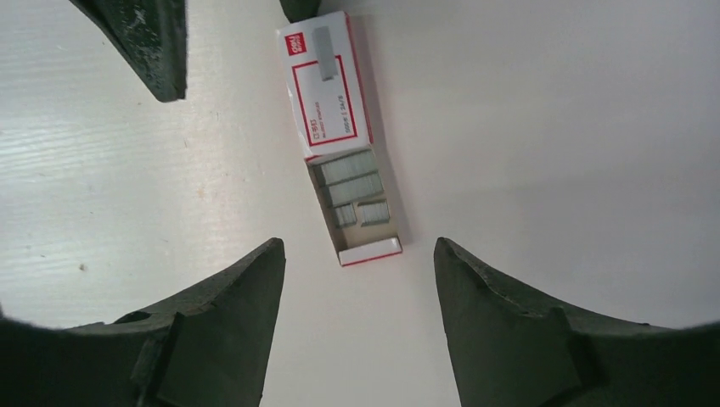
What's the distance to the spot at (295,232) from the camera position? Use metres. 0.223
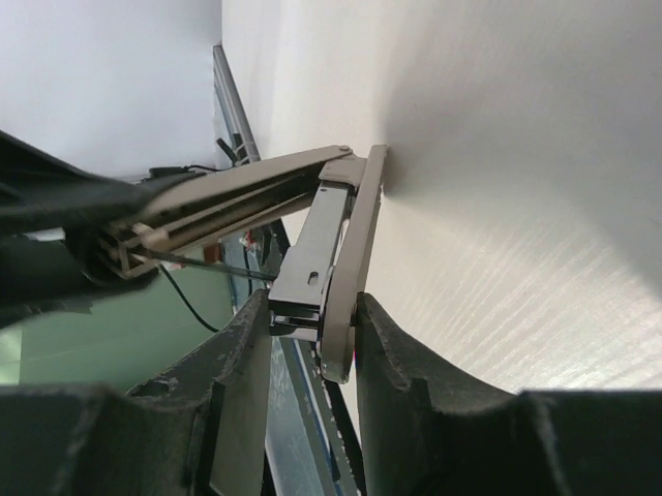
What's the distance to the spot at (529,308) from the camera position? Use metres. 0.163
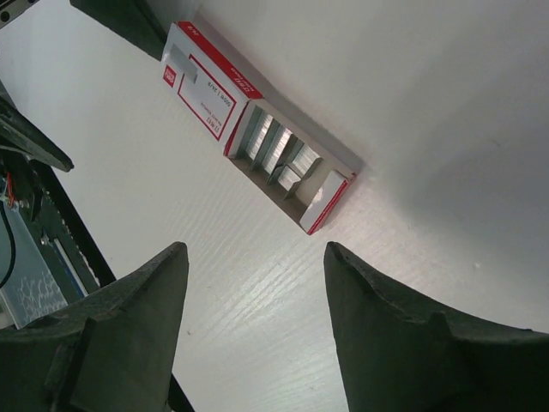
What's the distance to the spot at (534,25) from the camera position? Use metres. 0.117
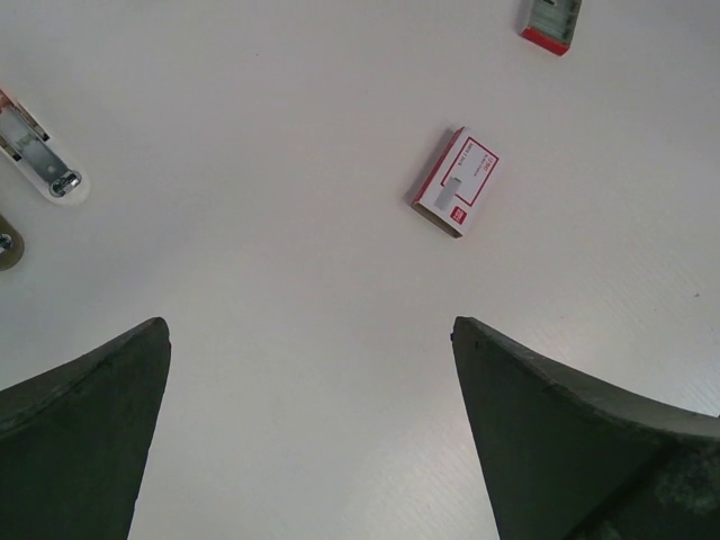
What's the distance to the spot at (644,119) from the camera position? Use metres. 0.401
